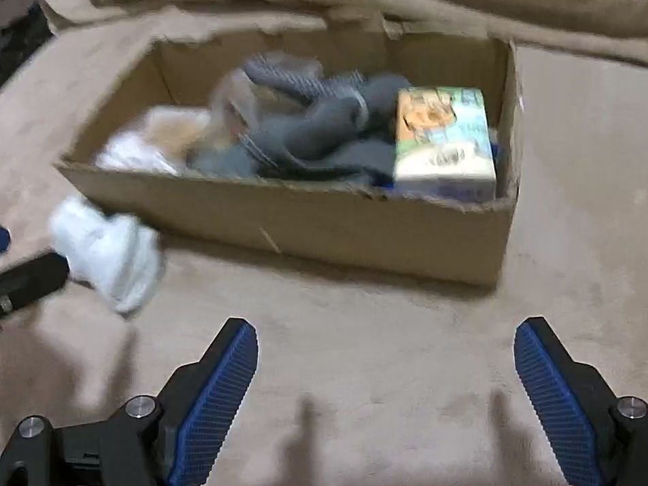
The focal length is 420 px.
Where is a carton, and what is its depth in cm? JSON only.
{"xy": [443, 139], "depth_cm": 19.3}
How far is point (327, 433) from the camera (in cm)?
16.7
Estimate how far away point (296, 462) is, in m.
0.160
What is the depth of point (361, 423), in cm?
16.8
